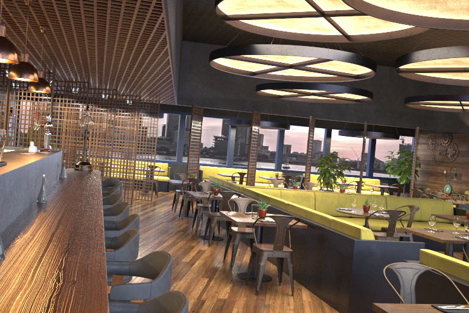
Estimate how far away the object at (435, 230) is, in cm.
698.2
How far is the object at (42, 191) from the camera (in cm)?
392.6
